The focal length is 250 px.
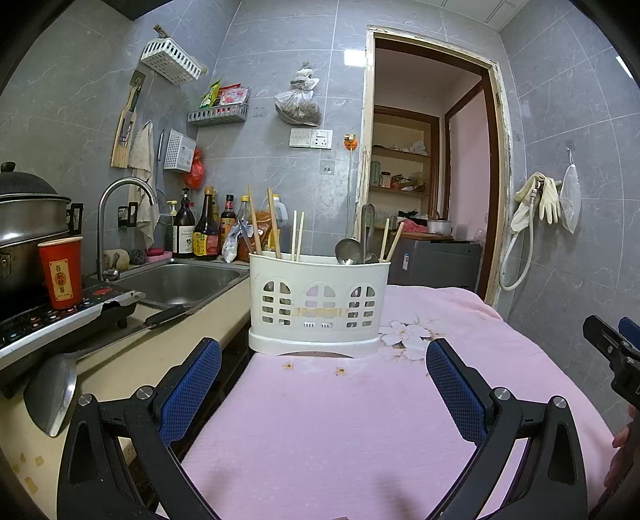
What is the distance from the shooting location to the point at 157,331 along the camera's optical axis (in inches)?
11.57

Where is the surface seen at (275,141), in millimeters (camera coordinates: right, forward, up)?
(-190, 907, 532)

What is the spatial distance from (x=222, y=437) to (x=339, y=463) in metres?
0.097

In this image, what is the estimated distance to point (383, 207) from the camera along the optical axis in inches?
87.23

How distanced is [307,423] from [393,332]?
24.8 centimetres

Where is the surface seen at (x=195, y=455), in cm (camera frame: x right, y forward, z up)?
(-9.6, 12.9, -14.3)

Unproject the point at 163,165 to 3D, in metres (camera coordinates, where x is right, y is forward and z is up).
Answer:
(-0.603, 0.737, 0.398)

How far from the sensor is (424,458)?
14.5 cm

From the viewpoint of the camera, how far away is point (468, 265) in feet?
4.359

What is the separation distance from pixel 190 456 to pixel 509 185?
136.0cm

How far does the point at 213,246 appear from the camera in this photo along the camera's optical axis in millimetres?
811

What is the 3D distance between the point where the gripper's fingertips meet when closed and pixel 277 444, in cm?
11.7

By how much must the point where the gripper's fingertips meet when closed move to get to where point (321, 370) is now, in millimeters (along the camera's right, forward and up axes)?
(0, 147, -86)

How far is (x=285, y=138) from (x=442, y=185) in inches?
65.05

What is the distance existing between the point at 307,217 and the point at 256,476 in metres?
0.911

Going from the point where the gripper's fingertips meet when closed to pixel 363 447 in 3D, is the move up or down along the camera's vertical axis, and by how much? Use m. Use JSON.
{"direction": "down", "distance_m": 0.113}

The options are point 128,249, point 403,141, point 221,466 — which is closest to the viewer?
point 221,466

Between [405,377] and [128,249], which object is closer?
[405,377]

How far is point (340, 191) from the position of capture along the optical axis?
36.96 inches

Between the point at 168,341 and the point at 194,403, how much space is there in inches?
10.17

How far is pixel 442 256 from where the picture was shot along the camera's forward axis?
131.3 cm

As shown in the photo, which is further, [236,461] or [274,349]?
[274,349]

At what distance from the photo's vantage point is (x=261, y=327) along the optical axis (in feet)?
1.008

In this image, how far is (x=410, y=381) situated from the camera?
0.258 metres

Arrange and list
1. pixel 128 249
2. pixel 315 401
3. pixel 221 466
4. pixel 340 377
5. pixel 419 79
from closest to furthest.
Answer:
pixel 221 466 → pixel 315 401 → pixel 340 377 → pixel 128 249 → pixel 419 79

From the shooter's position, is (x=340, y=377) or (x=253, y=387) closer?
(x=253, y=387)

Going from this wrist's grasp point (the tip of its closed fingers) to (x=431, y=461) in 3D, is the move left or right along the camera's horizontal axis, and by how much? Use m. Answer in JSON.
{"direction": "right", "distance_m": 0.091}
